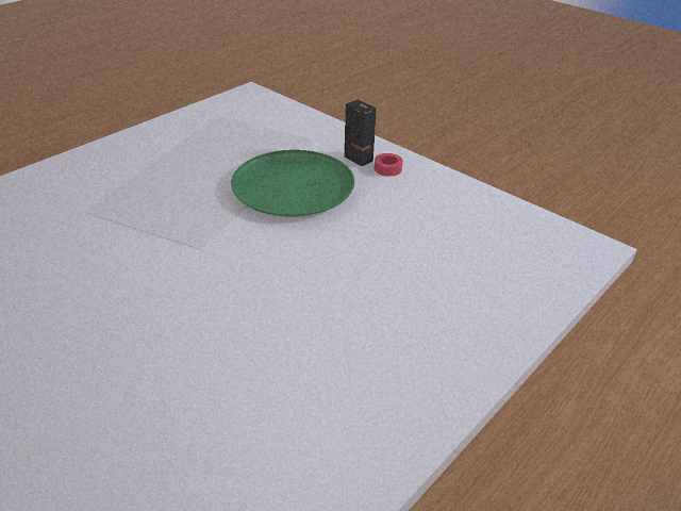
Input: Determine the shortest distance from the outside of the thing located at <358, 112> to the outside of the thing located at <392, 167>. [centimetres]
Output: 1.1
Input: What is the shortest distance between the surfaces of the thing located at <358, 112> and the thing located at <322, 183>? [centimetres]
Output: 3.5
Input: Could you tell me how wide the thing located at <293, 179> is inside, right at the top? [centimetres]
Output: 20.7
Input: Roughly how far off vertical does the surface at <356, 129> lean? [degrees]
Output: 0
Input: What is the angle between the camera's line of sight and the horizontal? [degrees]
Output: 38
